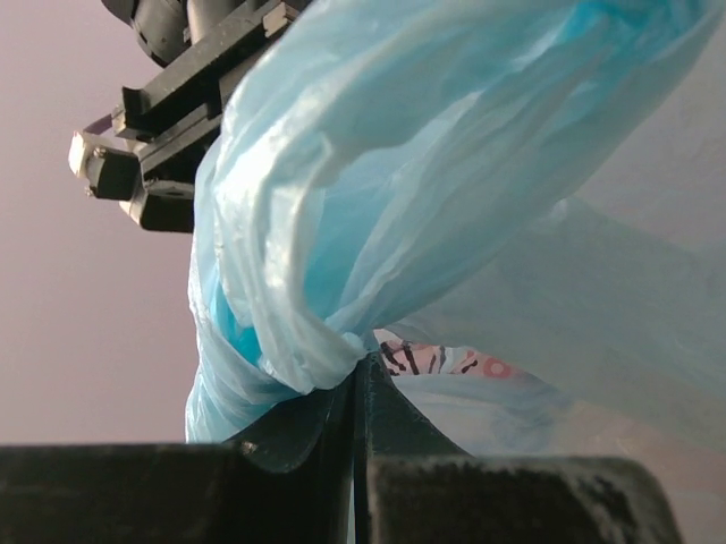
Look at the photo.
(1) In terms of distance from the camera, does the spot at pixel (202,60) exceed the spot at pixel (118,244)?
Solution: No
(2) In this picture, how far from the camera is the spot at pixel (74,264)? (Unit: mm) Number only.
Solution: 460
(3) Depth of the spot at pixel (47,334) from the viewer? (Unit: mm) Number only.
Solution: 459
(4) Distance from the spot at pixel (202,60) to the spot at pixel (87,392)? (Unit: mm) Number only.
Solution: 413
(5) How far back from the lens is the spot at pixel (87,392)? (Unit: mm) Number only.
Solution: 465
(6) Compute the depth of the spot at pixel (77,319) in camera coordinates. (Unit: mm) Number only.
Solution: 462
